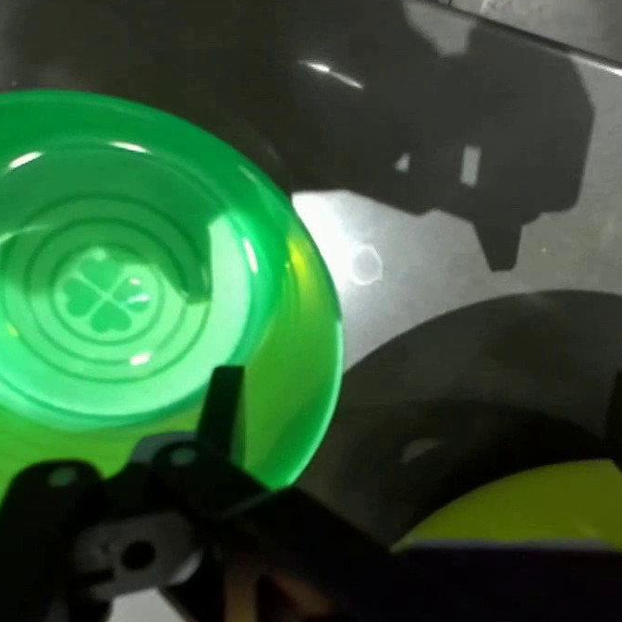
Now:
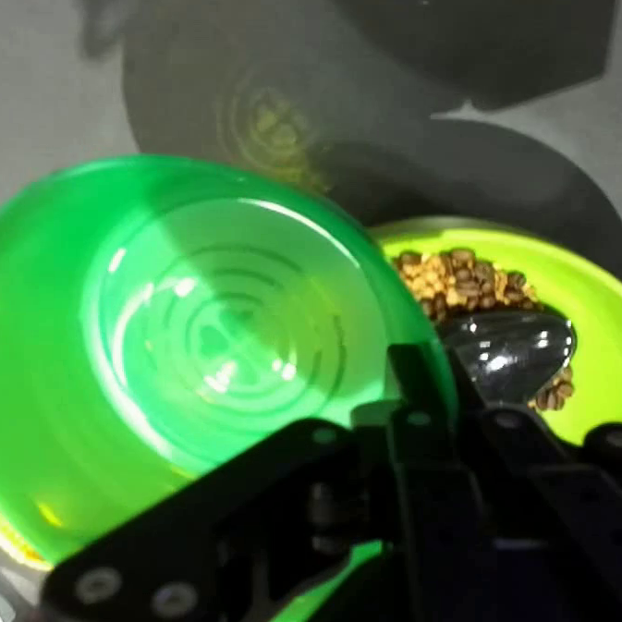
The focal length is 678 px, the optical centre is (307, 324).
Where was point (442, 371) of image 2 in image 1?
on the gripper
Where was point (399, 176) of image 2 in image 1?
[412, 403]
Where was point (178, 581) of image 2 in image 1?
on the gripper
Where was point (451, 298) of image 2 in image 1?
hidden
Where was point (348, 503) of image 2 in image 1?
on the gripper
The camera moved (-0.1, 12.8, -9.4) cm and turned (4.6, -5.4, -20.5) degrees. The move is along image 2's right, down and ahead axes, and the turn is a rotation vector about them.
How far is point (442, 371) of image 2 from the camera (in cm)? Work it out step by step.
In image 1: it moves with the camera, so can't triangulate
Estimated depth ≈ 14.7 cm
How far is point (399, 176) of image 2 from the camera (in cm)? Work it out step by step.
In image 1: (412, 403)
Lens distortion: small
Corrected for the turn = (412, 403) rotated by (-4.6, 5.4, 20.5) degrees = (434, 504)
Shift in y = 504 - 176 = 328 px
Pixels from centre = 504 - 324 = 180 px
Depth = (focal length * move down - pixels from centre * move ahead) / shift = (678 * 12.8 - 180 * (-9.4)) / 328 = (8678.4 - (-1692)) / 328 = 10370.4 / 328 = 31.6 cm
